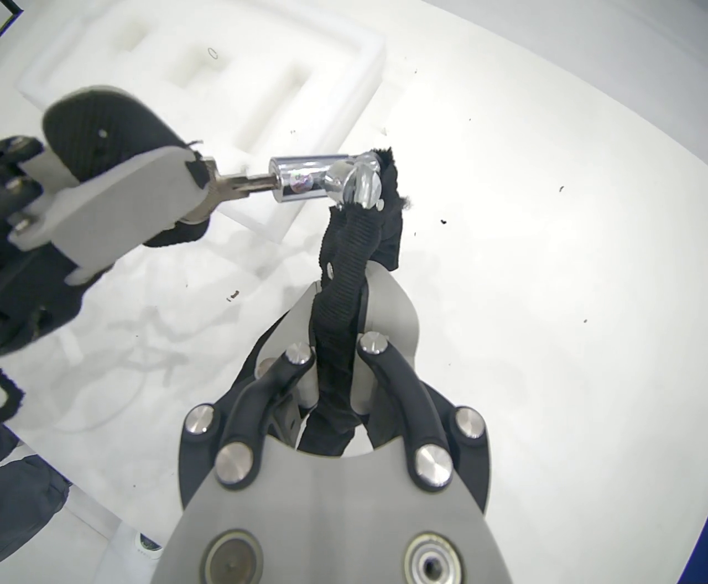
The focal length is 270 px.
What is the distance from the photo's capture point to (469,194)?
0.24 metres

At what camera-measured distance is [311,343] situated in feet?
0.30

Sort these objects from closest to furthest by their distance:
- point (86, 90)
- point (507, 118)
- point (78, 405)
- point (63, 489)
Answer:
point (86, 90) → point (78, 405) → point (507, 118) → point (63, 489)

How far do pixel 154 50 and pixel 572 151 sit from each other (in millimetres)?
420

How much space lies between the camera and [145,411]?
8.44 inches

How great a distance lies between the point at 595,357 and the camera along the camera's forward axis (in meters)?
0.22

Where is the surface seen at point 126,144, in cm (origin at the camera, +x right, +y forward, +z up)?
(-6.7, 7.9, 4.2)

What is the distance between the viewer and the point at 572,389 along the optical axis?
0.22 m

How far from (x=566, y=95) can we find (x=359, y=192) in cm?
34.5

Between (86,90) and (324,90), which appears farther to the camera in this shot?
(324,90)

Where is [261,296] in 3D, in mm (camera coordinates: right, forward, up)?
(-71, 230, -13)

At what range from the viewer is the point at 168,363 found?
0.723 ft

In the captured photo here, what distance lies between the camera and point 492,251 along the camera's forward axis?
23.7 centimetres

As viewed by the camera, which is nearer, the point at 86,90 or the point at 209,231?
the point at 86,90

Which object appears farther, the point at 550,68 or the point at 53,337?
the point at 550,68

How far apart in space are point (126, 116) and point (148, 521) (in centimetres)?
29.3

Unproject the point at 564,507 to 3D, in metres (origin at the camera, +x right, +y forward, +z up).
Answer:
(0.192, 0.205, -0.196)

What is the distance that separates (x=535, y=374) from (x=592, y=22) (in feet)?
1.44

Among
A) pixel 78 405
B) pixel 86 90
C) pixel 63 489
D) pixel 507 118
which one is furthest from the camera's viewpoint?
pixel 63 489

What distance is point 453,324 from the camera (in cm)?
22.7

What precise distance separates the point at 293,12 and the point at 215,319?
28.4 cm

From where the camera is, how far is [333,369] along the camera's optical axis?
94 mm

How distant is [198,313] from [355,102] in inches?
8.99
